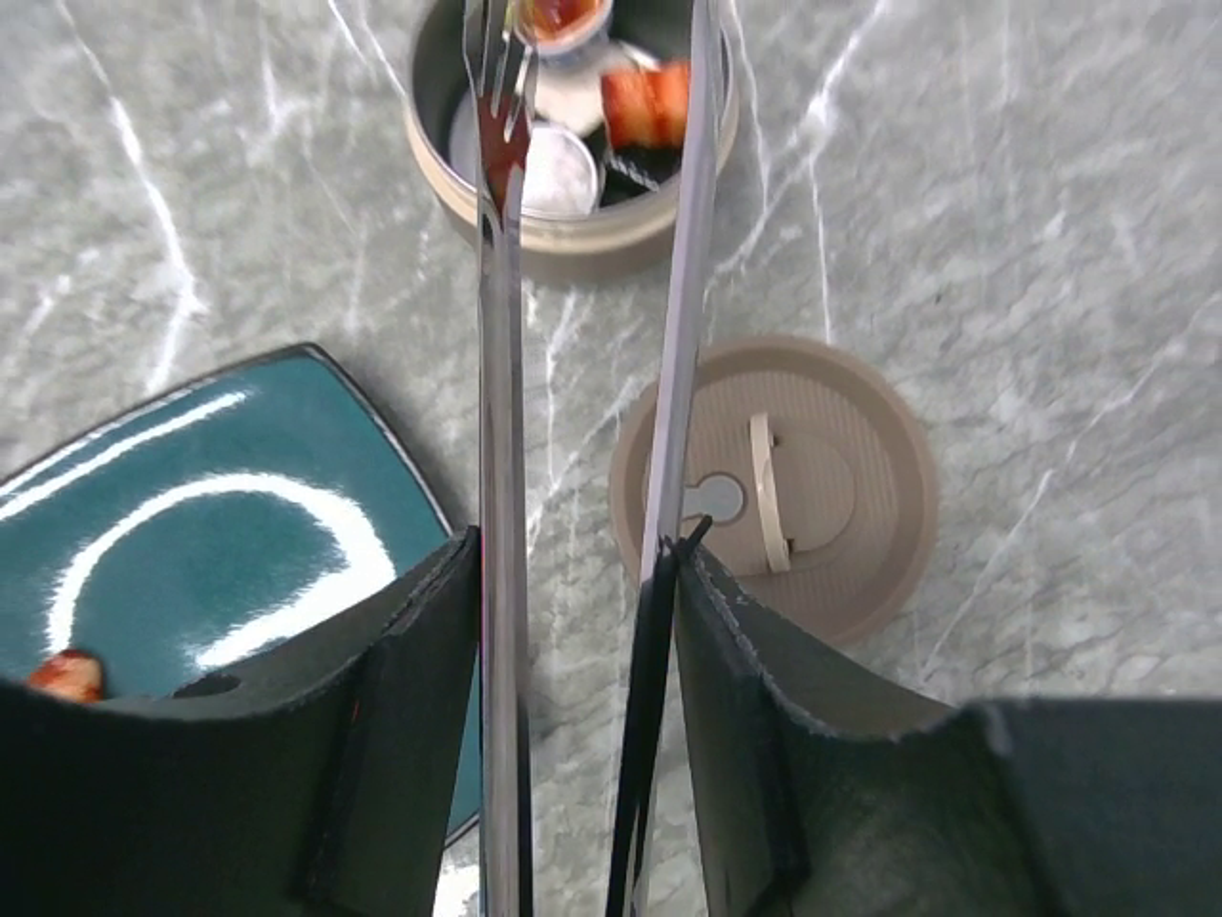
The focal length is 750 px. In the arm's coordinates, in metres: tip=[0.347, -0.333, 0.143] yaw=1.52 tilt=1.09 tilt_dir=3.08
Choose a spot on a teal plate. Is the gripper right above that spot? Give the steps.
Teal plate: pixel (222, 516)
Going straight down, the gripper lands at: (582, 582)
Gap right in the image ≈ -0.127 m
Gap up in the image ≈ 0.020 m
Image right, in the arm's axes = (cos(yaw), sin(yaw)) = (cos(1.52), sin(1.52)) = (0.051, 0.999)
Image up, in the arm's axes = (-sin(yaw), cos(yaw)) = (-0.999, 0.051)
Move = gap right · image right + gap up · image up = -0.127 · (0.051, 0.999) + 0.020 · (-0.999, 0.051) = (-0.026, -0.126) m
Target = tip + move = (0.347, -0.333) + (-0.026, -0.126) = (0.321, -0.459) m
Length of the move = √((-0.026)² + (-0.126)²) = 0.129 m
Lined up (within 0.02 m)? 0.129 ≥ 0.02, so no
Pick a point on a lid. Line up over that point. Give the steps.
Lid: pixel (812, 476)
Going straight down, the gripper lands at: (582, 582)
Gap right in the image ≈ 0.080 m
Gap up in the image ≈ 0.037 m
Image right, in the arm's axes = (cos(yaw), sin(yaw)) = (cos(1.52), sin(1.52)) = (0.051, 0.999)
Image up, in the arm's axes = (-sin(yaw), cos(yaw)) = (-0.999, 0.051)
Move = gap right · image right + gap up · image up = 0.080 · (0.051, 0.999) + 0.037 · (-0.999, 0.051) = (-0.033, 0.082) m
Target = tip + move = (0.347, -0.333) + (-0.033, 0.082) = (0.314, -0.251) m
Length of the move = √((-0.033)² + 0.082²) = 0.088 m
Lined up before moving (within 0.02 m)? 0.088 ≥ 0.02, so no
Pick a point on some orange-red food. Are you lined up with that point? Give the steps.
Orange-red food: pixel (642, 100)
Going straight down, the gripper lands at: (582, 582)
Gap right in the image ≈ 0.016 m
Gap up in the image ≈ 0.142 m
Image right, in the arm's axes = (cos(yaw), sin(yaw)) = (cos(1.52), sin(1.52)) = (0.051, 0.999)
Image up, in the arm's axes = (-sin(yaw), cos(yaw)) = (-0.999, 0.051)
Move = gap right · image right + gap up · image up = 0.016 · (0.051, 0.999) + 0.142 · (-0.999, 0.051) = (-0.141, 0.023) m
Target = tip + move = (0.347, -0.333) + (-0.141, 0.023) = (0.206, -0.310) m
Length of the move = √((-0.141)² + 0.023²) = 0.143 m
Lined up (within 0.02 m)? 0.143 ≥ 0.02, so no
